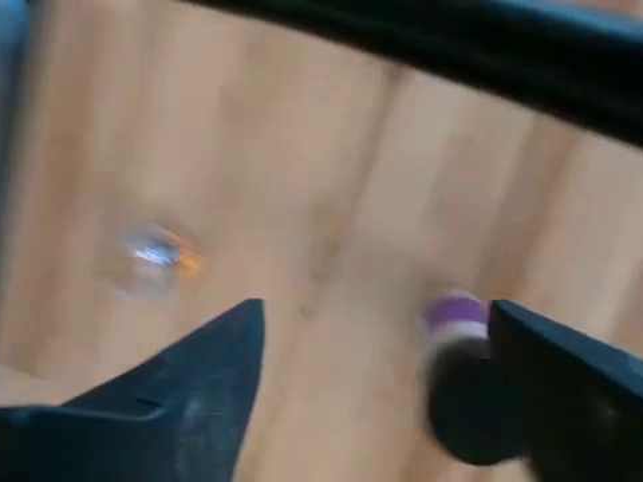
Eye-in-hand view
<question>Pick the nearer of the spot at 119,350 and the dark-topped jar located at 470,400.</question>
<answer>The dark-topped jar located at 470,400.</answer>
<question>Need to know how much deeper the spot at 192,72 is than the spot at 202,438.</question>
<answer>Around 0.210 m.</answer>
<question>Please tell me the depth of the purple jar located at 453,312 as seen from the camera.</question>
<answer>Around 0.221 m.</answer>
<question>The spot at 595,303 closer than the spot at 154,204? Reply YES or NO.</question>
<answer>YES.</answer>
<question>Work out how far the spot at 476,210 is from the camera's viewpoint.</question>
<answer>Around 0.258 m.</answer>
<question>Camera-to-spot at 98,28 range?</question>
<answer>Around 0.288 m.</answer>
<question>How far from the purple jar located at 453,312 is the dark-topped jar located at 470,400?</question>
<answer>Around 0.065 m.</answer>
